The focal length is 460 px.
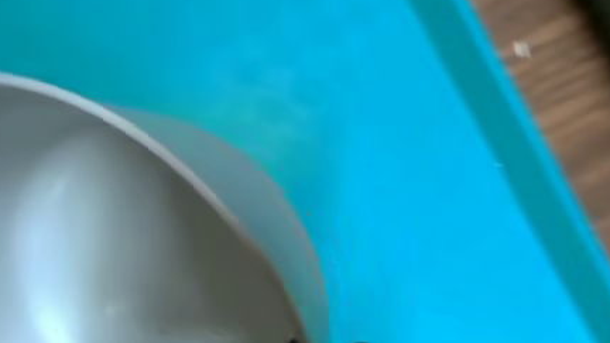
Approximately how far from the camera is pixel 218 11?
183mm

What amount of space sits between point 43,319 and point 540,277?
0.18 m

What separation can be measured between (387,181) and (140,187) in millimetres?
95

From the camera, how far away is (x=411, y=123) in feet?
0.62

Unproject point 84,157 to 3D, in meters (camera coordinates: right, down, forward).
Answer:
(-0.060, -0.004, 0.128)

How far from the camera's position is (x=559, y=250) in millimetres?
187

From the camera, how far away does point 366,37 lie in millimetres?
190

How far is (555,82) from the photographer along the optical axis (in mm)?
200

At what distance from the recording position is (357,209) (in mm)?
181

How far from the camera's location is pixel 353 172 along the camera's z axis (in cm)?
18.2

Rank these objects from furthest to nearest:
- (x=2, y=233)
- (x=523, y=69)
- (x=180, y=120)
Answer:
(x=523, y=69)
(x=180, y=120)
(x=2, y=233)

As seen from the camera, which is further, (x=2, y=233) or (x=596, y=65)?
(x=596, y=65)

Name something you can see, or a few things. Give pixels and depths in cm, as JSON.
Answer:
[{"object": "small white cup", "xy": [60, 284], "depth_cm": 12.8}]

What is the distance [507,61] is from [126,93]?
157mm

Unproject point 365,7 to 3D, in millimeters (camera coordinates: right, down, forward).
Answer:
(25, -67, 191)

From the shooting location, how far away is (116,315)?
0.13 meters

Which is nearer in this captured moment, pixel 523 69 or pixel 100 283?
pixel 100 283

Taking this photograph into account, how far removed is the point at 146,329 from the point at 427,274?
10.8 centimetres
